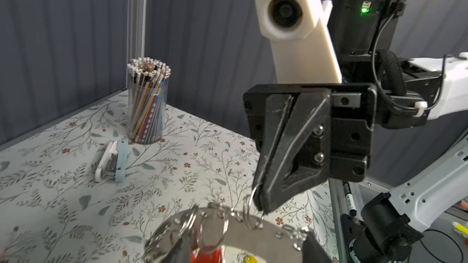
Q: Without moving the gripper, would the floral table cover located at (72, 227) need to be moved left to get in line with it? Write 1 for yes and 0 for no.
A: 0
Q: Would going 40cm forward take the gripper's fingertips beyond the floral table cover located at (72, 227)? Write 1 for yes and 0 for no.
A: 1
